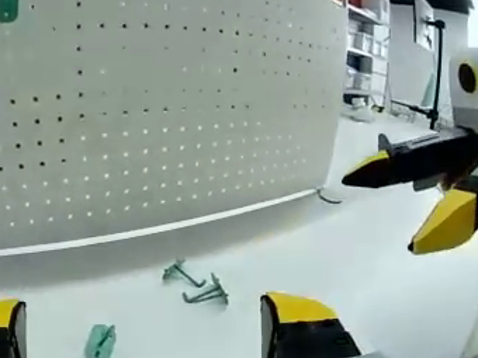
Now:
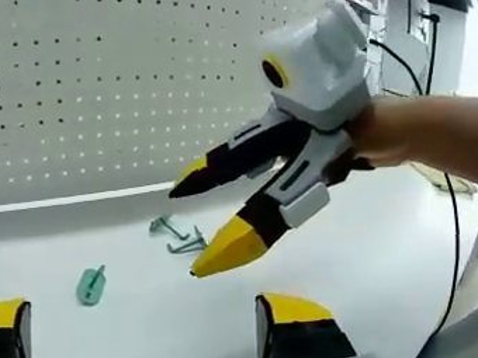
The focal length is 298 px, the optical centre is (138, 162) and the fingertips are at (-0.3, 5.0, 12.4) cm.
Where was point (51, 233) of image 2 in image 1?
[56, 281]
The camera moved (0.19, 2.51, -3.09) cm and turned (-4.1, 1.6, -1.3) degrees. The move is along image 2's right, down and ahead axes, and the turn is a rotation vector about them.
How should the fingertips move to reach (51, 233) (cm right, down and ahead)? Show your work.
In image 1: (56, 281)
Lens distortion: too large to triangulate
Depth by eye ≈ 36.6 cm
Right of the camera ≈ -11.3 cm
Down from the camera ≈ 9.2 cm
Offset = (right, down, depth) − fingertips = (-11.3, 9.2, 36.6) − (-0.3, 5.0, 12.4) = (-11.0, 4.2, 24.2) cm
If I closed now, would that point be between the fingertips? no
